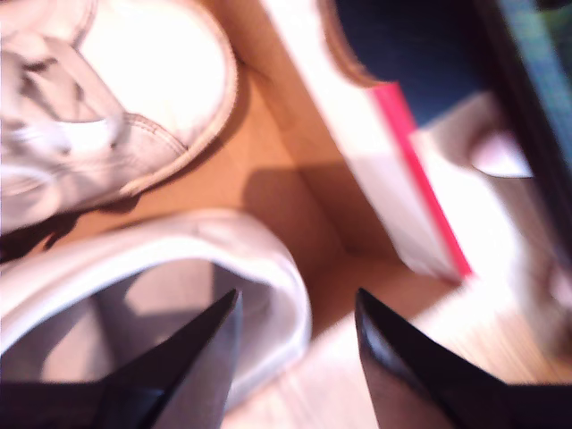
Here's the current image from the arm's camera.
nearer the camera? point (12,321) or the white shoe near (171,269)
point (12,321)
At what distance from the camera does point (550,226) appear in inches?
roughly 7.1 inches
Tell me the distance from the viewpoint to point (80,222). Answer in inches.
roughly 8.2 inches
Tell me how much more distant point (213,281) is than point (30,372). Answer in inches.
roughly 2.5 inches
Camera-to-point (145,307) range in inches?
roughly 8.2 inches
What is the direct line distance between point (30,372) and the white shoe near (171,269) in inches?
roughly 2.9 inches
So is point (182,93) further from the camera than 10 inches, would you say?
no
